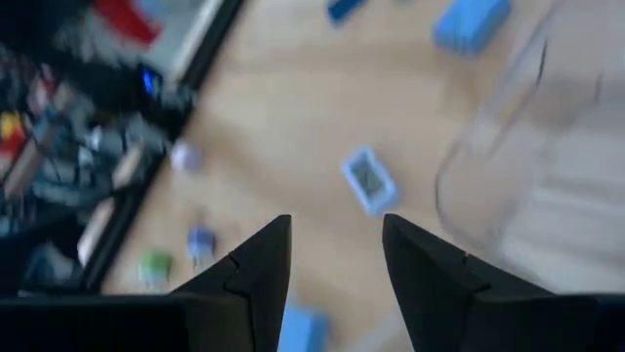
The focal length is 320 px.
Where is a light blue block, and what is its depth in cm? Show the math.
Pixel: (365, 172)
Edge pixels: (353, 153), (387, 208)
Span in the image = √((387 - 353)² + (208 - 153)²) = 65 px
Physical span ≈ 6.7 cm
Depth = focal length · physical span / span in the image = 320 · 6.7 / 65 = 33.0 cm
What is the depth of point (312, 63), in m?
0.451
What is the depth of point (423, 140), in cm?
30.5
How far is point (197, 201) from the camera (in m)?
0.499
